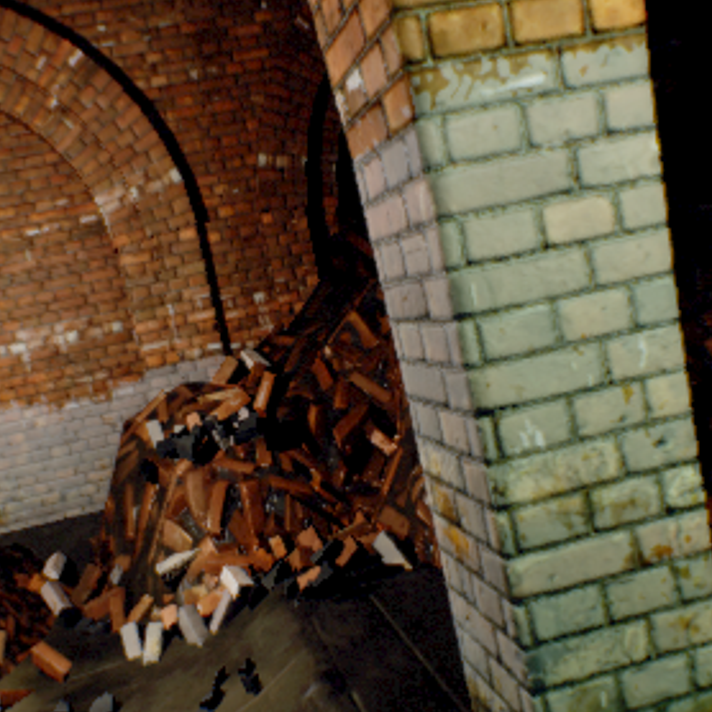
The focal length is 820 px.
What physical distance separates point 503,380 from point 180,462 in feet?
13.8

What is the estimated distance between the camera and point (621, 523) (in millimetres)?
1642

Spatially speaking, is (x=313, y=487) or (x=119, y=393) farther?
(x=119, y=393)

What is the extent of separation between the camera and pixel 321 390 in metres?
5.79

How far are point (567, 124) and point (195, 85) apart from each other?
5.47 metres

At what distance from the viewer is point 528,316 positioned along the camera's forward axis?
157 cm

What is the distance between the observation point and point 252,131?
6.60 meters

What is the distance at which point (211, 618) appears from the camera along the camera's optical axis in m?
4.73

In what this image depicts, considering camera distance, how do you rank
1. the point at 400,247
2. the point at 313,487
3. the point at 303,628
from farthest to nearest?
the point at 313,487 > the point at 303,628 > the point at 400,247

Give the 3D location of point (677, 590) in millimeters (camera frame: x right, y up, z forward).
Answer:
(630, -465, 1678)

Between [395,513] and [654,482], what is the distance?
3.40m

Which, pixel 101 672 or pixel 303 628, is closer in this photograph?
pixel 303 628

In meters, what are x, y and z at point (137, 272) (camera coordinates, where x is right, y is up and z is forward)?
(-1.77, 0.67, 6.47)

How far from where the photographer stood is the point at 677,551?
1.68 m

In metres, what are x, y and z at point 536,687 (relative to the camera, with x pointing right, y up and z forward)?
(0.34, -0.64, 1.61)

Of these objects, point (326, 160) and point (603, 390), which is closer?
point (603, 390)

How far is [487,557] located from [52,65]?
5.74 meters

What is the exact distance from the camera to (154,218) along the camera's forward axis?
20.7ft

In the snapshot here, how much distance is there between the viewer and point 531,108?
60.8 inches

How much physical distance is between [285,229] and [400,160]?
506 centimetres

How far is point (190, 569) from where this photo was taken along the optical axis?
5.09 metres

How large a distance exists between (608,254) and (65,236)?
19.1 ft

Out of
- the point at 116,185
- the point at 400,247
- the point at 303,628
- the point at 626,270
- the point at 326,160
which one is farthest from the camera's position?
the point at 326,160
